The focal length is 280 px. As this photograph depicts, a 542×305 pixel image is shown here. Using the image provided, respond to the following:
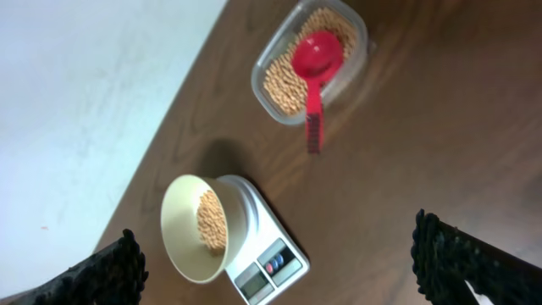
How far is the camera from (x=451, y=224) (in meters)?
0.309

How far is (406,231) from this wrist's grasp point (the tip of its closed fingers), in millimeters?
304

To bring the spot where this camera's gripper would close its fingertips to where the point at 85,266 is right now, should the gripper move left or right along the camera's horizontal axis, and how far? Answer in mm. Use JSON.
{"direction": "left", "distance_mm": 49}

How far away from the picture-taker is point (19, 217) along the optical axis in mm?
630

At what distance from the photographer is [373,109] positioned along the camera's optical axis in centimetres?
36.4

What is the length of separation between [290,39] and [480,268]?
0.363 meters

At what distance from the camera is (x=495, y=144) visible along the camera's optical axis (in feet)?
0.941

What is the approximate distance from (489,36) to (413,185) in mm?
179

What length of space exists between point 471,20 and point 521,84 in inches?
3.41

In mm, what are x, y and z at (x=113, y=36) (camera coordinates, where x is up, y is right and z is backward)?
(195, -263, -461)

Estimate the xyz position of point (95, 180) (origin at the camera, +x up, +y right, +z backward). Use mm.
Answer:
(-74, -432, -681)

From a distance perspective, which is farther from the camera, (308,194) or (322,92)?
(308,194)

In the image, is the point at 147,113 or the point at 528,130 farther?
the point at 147,113

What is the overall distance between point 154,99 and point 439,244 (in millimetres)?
624

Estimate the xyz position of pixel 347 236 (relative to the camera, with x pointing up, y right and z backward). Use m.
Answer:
(-0.120, 0.111, -0.384)

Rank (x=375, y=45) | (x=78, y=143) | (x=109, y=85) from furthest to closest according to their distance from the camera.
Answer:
(x=78, y=143), (x=109, y=85), (x=375, y=45)

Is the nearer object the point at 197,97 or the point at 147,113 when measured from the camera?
the point at 197,97

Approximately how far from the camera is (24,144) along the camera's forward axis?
1.674 ft

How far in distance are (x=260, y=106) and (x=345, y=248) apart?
26.5cm

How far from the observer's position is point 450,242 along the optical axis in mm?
74

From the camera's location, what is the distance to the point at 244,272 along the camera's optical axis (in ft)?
1.545

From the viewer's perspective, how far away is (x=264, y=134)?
474 mm

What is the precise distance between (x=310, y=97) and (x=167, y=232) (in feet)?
1.125

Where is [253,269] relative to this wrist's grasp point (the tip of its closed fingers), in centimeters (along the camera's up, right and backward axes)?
(-16.5, -2.5, -36.6)

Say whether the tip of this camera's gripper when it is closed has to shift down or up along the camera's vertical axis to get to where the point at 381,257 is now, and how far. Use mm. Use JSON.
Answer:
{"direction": "down", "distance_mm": 104}

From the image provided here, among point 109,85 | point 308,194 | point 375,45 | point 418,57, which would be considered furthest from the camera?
point 109,85

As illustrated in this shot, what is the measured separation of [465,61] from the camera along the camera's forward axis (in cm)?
30.3
